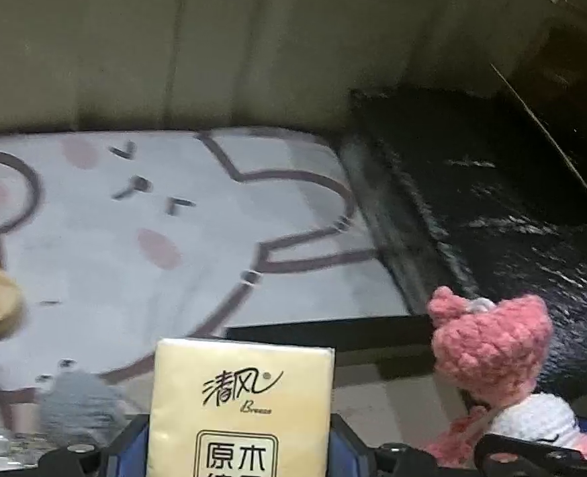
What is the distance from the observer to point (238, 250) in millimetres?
434

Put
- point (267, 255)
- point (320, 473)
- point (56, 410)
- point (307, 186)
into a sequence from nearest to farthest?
point (320, 473) < point (56, 410) < point (267, 255) < point (307, 186)

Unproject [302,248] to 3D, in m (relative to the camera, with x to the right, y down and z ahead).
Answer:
(0.008, 0.009, 0.456)

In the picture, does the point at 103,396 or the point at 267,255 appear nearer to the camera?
the point at 103,396

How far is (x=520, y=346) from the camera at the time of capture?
186mm

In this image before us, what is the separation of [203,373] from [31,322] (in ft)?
0.863

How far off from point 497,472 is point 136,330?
0.310 metres

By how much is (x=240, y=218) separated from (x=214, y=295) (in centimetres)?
9.1

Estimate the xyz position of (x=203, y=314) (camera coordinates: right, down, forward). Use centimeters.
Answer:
(-6.9, 5.9, 38.1)

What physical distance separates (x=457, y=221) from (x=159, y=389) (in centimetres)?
35.4

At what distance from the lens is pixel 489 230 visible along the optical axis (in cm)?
42.8

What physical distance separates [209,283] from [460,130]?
31.3 centimetres

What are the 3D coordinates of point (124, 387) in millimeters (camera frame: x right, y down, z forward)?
(-116, 102, 321)

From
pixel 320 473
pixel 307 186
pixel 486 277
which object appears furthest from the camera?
pixel 307 186

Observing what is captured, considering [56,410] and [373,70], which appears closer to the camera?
[56,410]

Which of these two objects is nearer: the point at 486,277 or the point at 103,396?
the point at 103,396

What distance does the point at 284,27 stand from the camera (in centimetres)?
45.9

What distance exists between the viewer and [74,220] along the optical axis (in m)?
0.404

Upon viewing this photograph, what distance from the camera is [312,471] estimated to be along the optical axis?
0.408ft

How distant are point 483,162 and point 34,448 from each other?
46.7 centimetres

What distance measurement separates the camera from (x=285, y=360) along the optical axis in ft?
0.447

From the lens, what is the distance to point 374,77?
0.541 meters

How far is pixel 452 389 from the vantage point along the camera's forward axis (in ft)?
1.272
